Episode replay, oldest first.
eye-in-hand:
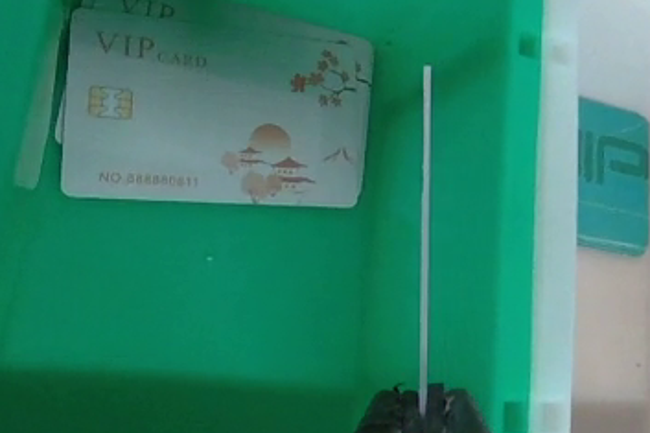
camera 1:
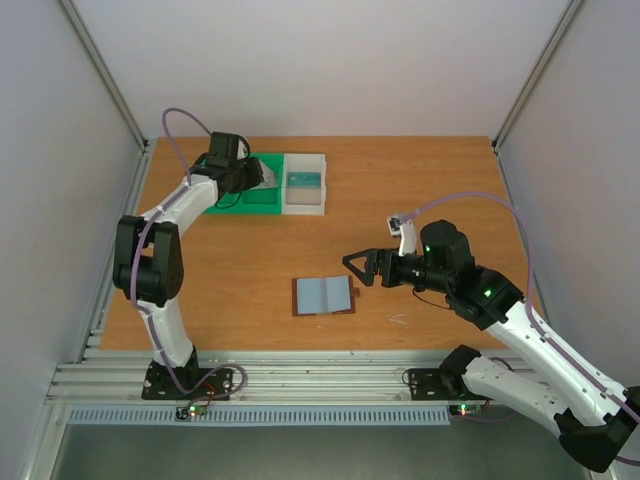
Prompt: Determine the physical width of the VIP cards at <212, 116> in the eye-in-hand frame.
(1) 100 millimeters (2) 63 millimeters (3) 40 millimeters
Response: (2)

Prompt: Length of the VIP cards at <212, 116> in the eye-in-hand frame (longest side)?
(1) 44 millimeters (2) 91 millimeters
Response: (2)

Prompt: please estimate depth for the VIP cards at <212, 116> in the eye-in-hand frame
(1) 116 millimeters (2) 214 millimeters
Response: (2)

